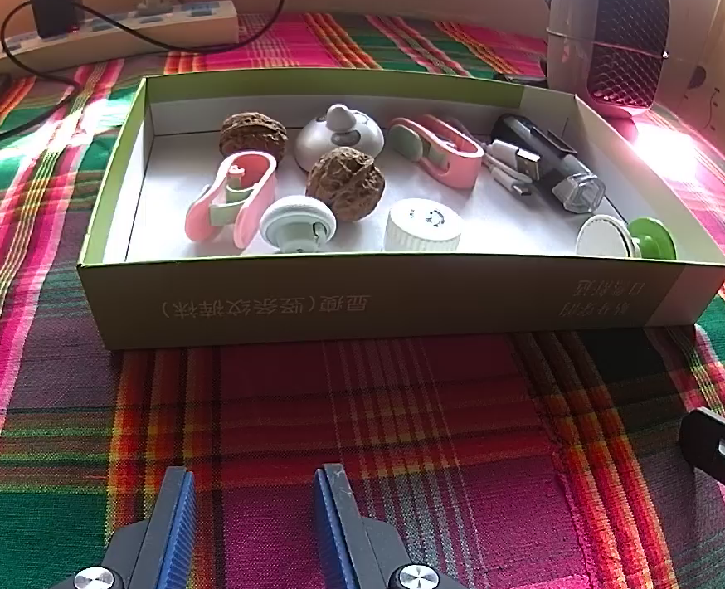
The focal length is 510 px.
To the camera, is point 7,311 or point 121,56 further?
point 121,56

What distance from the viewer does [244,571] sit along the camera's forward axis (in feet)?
0.35

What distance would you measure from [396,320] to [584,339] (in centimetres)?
7.6

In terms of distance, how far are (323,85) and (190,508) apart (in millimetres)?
211

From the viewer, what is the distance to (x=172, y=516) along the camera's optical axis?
0.285ft

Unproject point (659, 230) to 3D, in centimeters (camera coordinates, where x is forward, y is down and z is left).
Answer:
(18.1, -2.8, -12.1)

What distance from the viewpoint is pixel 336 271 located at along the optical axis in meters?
0.14

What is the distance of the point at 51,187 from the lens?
0.21m

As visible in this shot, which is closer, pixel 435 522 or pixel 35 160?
pixel 435 522

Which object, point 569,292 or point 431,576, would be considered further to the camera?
point 569,292

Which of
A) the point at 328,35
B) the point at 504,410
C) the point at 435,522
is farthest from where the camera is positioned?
the point at 328,35

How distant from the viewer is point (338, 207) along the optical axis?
0.618 feet

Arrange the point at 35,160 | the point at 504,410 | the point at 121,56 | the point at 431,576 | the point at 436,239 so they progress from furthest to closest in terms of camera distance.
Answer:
the point at 121,56 > the point at 35,160 > the point at 436,239 > the point at 504,410 > the point at 431,576

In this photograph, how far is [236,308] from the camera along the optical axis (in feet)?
0.46

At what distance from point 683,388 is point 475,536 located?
0.11m

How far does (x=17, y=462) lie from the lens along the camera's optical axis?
0.370 feet

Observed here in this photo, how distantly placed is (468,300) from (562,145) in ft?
0.45

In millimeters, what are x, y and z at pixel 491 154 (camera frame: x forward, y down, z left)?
(247, -71, -67)

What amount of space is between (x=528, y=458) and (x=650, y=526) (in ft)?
0.16

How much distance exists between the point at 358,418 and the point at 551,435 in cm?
6.1

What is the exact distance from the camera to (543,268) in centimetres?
15.1

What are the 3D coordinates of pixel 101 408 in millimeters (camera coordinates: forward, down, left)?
(130, 32, 74)

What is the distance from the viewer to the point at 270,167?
19.5 centimetres
